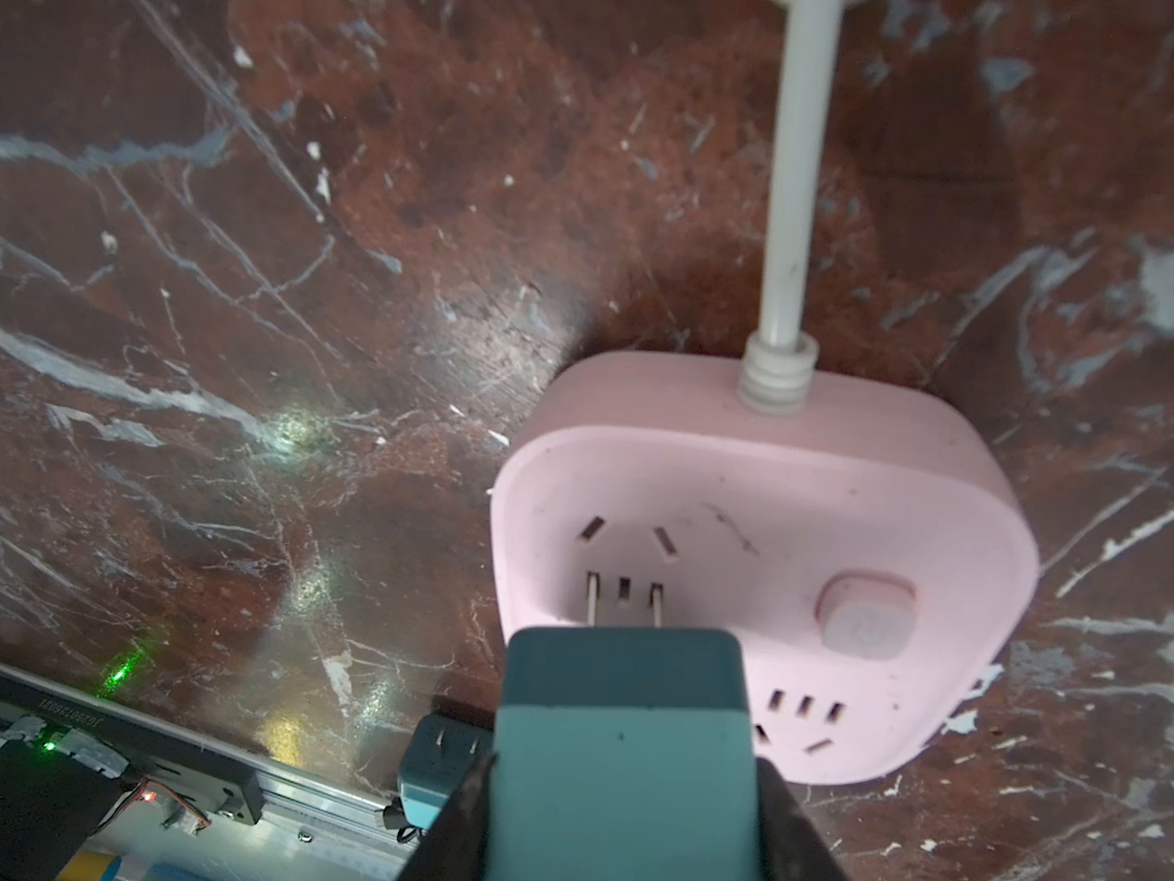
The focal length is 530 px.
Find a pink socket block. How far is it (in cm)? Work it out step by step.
Position in the image: (826, 532)
Edge pixels: (529, 419), (994, 656)
Size in the image = √((994 − 529)² + (656 − 419)²) = 522 px
True size ≈ 9.3 cm
Depth = focal length × true size ÷ size in the image = 530 × 9.3 ÷ 522 = 9.4 cm
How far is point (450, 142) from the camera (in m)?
0.094
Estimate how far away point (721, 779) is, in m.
0.079
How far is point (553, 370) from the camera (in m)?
0.116
